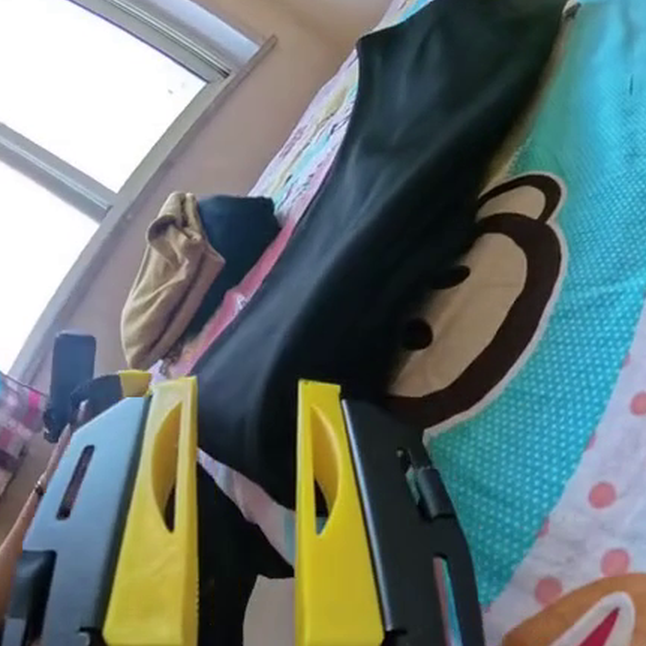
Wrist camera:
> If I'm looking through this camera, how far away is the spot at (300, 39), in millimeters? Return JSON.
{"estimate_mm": 1780}
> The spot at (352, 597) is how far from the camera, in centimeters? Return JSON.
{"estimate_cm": 6.1}
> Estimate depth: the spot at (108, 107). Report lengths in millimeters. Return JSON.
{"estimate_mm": 1588}
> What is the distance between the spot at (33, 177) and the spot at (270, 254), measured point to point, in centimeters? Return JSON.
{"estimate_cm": 138.9}
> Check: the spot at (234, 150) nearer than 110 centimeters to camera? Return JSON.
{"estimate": false}
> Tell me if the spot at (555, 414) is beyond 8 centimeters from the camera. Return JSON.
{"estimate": true}
